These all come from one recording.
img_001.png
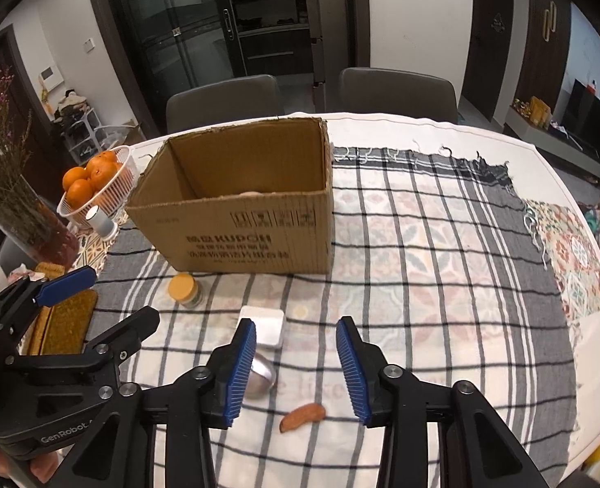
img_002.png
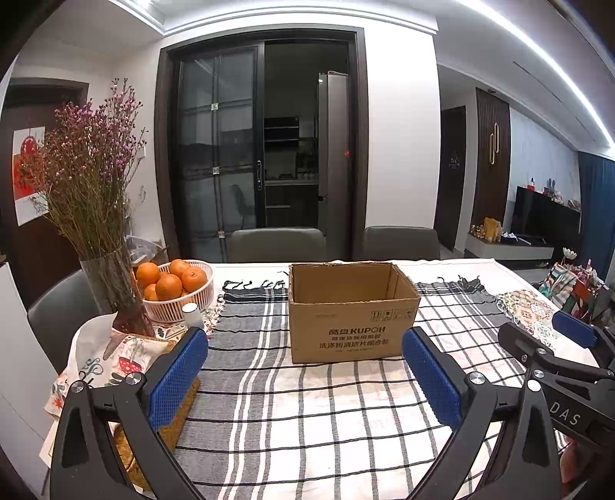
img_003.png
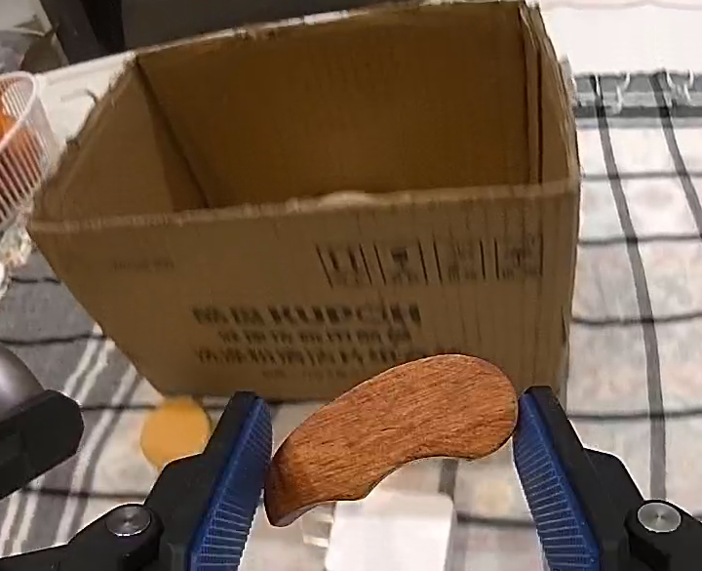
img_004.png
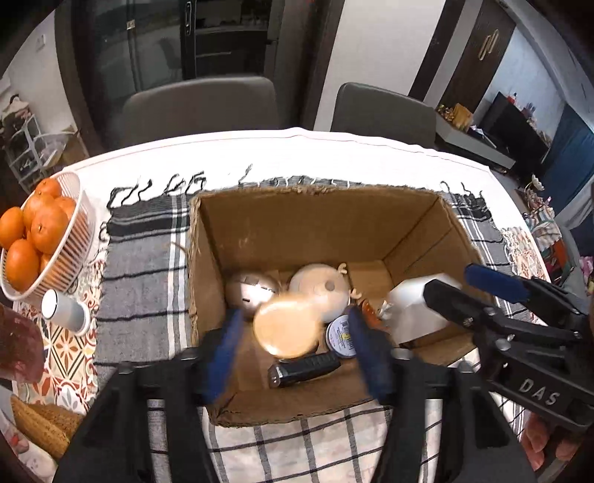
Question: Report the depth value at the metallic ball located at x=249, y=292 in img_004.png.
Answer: ~230 millimetres.

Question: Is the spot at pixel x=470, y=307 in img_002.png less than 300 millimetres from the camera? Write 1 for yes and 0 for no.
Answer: 0

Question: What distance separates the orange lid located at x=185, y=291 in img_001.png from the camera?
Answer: ~294 millimetres.

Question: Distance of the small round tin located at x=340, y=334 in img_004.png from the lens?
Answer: ~236 millimetres.

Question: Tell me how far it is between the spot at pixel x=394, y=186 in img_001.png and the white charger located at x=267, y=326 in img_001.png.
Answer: ~320 millimetres.

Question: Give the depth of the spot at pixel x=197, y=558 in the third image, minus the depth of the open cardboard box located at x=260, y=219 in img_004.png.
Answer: -106 millimetres.

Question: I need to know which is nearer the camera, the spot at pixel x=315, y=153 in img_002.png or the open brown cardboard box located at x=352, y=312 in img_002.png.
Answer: The open brown cardboard box located at x=352, y=312 in img_002.png.

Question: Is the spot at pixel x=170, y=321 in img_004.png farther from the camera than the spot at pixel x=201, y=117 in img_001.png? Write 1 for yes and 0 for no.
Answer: 0

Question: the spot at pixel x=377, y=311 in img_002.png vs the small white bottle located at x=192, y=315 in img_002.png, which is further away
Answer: The small white bottle located at x=192, y=315 in img_002.png.

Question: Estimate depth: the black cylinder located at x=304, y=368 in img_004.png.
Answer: ~192 millimetres.

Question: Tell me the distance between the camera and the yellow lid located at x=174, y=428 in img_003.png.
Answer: ~291 millimetres.

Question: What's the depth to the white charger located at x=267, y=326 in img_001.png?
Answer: ~276 millimetres.

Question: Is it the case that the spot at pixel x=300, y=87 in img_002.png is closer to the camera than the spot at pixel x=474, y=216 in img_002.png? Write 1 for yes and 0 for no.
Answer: 0

